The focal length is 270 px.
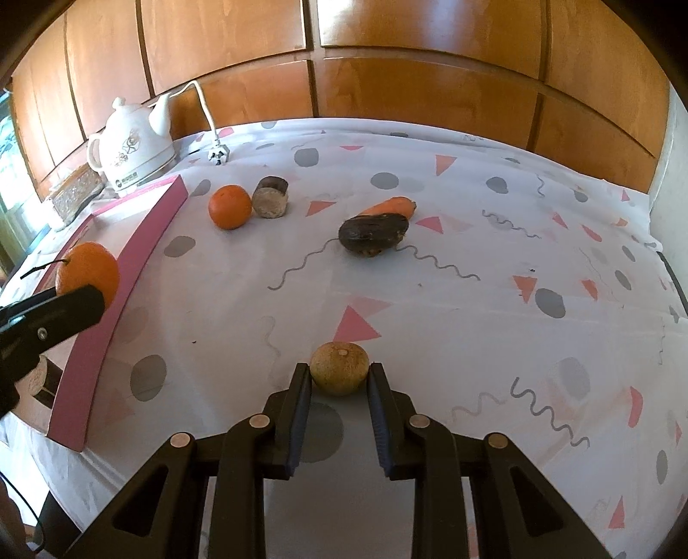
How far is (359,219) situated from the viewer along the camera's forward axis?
17.4 centimetres

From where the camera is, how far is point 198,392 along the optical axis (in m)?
0.12

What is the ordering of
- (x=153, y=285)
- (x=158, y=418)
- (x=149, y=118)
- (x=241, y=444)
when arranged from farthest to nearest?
(x=149, y=118), (x=153, y=285), (x=158, y=418), (x=241, y=444)

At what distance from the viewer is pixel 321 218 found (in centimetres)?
22.0

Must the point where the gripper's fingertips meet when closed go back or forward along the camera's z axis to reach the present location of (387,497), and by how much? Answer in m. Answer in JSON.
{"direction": "back", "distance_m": 0.042}

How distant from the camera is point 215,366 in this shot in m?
0.13

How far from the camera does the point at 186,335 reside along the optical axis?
143 mm

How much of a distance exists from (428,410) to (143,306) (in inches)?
7.83

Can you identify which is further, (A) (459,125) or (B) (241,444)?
(A) (459,125)

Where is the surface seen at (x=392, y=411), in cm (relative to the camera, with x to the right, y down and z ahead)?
(1.9, 3.9, 8.5)

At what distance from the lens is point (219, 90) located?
346 mm

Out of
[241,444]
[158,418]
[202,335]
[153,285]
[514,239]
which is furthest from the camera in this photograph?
[514,239]

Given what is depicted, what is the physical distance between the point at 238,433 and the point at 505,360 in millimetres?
139

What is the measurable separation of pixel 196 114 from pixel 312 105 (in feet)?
0.82

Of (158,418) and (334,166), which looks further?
(334,166)

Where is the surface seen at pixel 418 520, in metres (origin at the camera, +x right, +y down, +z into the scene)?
(0.019, 0.053, 0.045)

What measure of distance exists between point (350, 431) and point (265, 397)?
0.145 feet

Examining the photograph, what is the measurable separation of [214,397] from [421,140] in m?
0.41

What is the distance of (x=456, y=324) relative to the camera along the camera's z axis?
146 millimetres

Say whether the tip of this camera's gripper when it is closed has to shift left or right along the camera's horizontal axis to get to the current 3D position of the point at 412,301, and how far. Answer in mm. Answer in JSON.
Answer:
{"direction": "right", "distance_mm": 45}

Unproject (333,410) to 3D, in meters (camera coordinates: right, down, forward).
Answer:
(-0.002, 0.051, 0.115)

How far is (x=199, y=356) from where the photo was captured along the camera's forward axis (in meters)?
0.13

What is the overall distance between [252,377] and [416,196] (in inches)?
8.69

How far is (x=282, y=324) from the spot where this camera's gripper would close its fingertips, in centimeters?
4.5

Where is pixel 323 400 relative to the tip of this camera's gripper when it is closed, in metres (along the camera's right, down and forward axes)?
(-0.008, 0.011, -0.010)

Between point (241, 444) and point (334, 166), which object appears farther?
point (334, 166)

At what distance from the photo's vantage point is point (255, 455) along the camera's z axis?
6.5 cm
